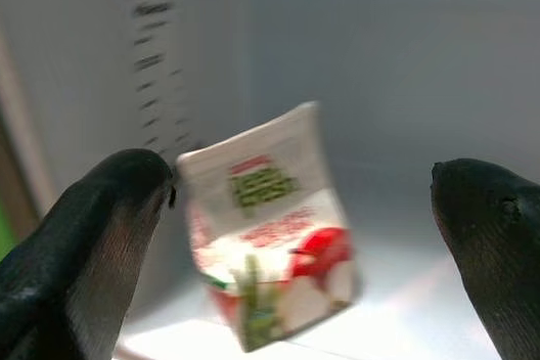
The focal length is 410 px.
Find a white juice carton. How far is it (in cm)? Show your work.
Pixel: (270, 239)
Opposite edges: (192, 248), (342, 210)
Span in pixels = √((342 − 192)² + (248 − 210)²) = 155 px
Actual span ≈ 7.8 cm
Depth = focal length × actual span / span in pixels = 410 × 7.8 / 155 = 20.6 cm
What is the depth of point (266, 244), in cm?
20.1
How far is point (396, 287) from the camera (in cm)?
24.9
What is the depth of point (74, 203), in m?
0.07
